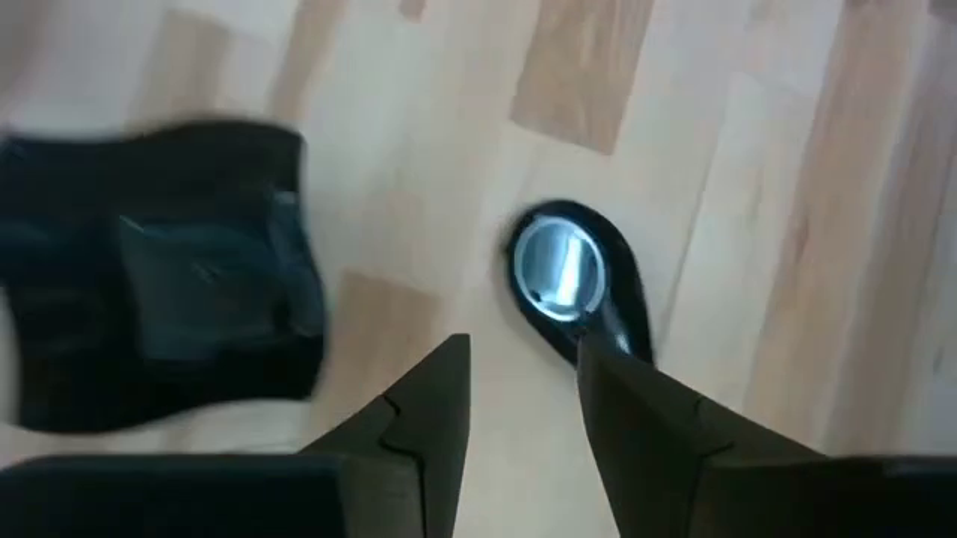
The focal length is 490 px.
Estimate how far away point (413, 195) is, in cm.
18.8
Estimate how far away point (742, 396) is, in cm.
20.9
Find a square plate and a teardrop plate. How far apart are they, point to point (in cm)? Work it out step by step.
Square plate: pixel (165, 299), depth ~ 17.1 cm
Teardrop plate: pixel (568, 277), depth ~ 19.0 cm
Offset across the image ~ 14.6 cm
Depth offset = 19.0 - 17.1 = 1.9 cm
Distance = sqrt(offset across the image**2 + depth offset**2) = sqrt(14.6**2 + 1.9**2) = 14.7 cm
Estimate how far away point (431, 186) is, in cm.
18.9
